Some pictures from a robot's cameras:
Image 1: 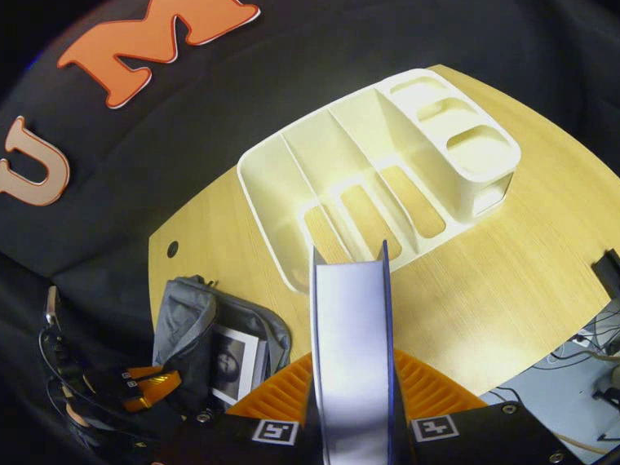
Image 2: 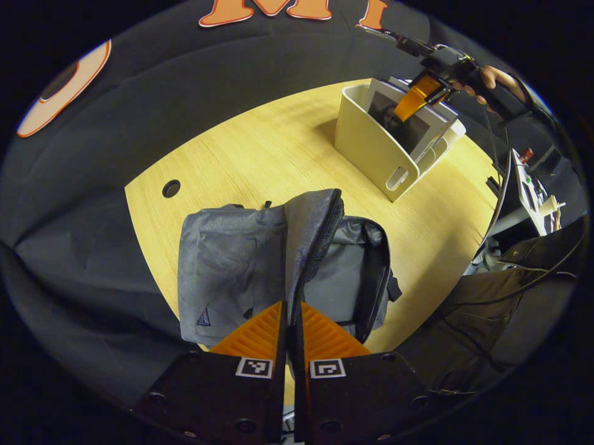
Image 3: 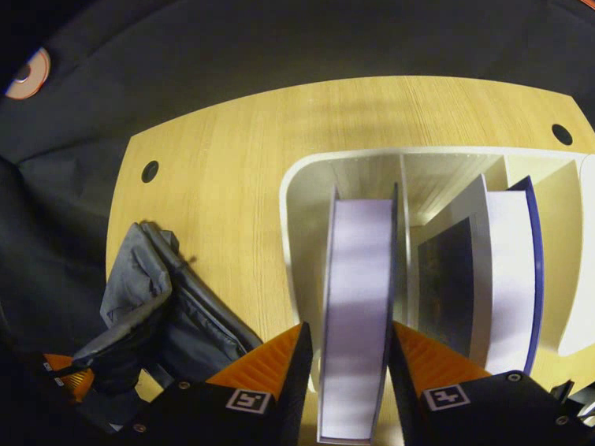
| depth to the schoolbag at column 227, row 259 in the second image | 12.8 inches |
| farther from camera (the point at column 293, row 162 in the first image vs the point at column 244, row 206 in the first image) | the point at column 244, row 206 in the first image |
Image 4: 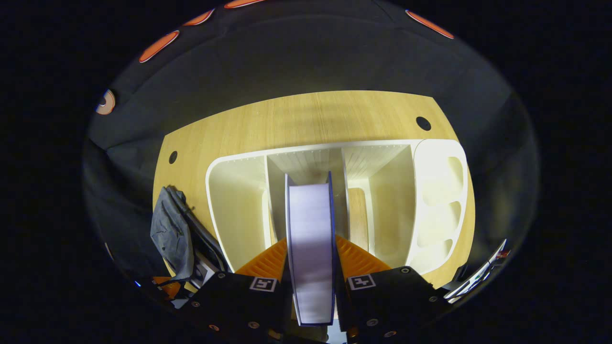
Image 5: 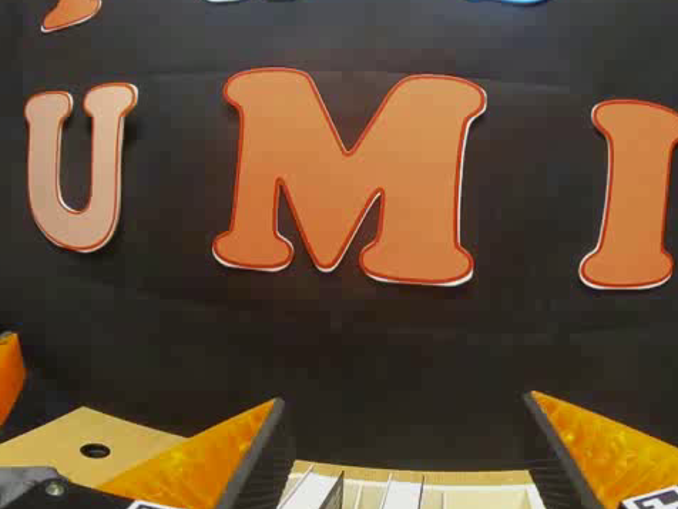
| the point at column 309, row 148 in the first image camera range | 15.2 inches |
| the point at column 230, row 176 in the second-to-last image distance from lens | 7.5 inches |
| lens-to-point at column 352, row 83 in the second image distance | 25.0 inches |
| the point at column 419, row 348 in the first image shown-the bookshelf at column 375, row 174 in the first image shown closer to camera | the point at column 419, row 348 in the first image shown |
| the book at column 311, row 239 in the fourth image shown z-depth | 4.3 inches |
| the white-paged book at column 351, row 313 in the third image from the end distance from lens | 5.0 inches |
